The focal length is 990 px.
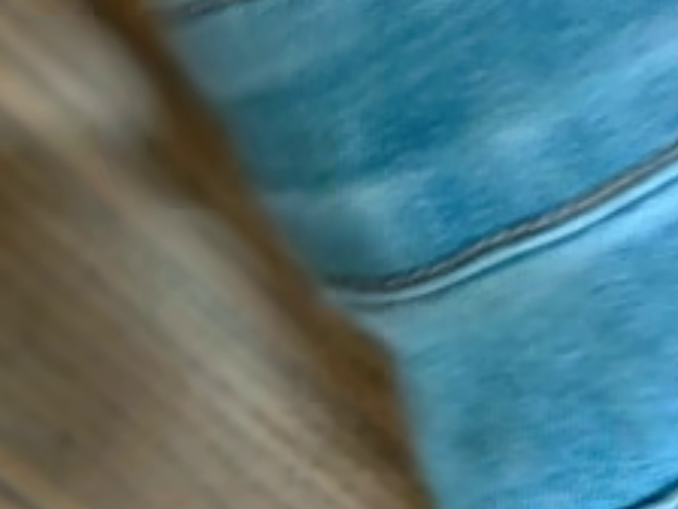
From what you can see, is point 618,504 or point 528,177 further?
point 618,504

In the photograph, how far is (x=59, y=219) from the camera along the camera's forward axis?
0.141 metres

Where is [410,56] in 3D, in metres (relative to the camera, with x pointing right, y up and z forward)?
(0.006, 0.018, 0.096)

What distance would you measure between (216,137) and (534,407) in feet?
0.197

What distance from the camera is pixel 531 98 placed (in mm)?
100

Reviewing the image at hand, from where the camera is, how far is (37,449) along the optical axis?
0.148 m

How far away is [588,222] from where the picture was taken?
4.22 inches

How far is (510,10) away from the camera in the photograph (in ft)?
0.316

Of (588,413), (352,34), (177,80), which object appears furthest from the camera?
(177,80)

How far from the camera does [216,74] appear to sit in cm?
10.1

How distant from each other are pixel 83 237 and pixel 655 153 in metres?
0.077

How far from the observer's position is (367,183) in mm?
101

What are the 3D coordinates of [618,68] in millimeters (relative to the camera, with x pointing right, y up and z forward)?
(25, 17, 102)

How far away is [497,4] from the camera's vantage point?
0.314ft

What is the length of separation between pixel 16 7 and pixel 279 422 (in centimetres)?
7.6

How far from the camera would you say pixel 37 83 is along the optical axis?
0.136 metres

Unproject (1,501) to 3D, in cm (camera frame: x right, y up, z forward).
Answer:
(-5.3, -3.9, 14.7)

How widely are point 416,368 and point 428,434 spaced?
0.041ft

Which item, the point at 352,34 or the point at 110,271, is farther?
the point at 110,271

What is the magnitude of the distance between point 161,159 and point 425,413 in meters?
0.054

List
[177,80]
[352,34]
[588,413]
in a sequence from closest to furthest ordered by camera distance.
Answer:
[352,34] < [588,413] < [177,80]

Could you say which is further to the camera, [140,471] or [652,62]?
[140,471]
